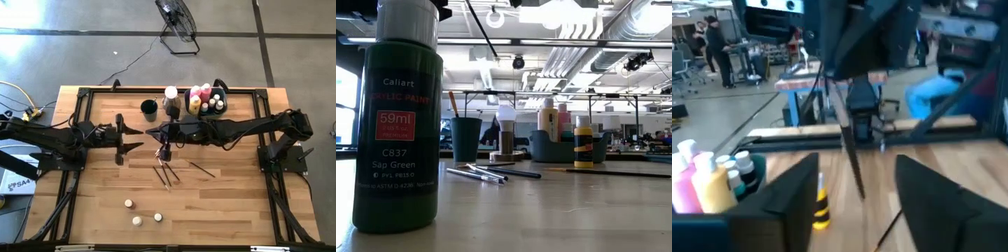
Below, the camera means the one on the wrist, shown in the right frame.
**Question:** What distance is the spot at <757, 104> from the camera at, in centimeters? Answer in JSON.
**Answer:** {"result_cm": 438.4}

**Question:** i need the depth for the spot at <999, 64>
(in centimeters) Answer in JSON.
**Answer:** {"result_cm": 58.7}

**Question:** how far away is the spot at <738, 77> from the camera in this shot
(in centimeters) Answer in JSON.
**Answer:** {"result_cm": 548.2}

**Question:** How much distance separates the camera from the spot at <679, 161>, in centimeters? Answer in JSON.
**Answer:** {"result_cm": 37.1}

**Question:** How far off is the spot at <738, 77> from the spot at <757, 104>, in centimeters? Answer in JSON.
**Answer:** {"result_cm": 153.5}

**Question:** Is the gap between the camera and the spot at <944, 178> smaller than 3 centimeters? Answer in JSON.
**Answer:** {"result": false}

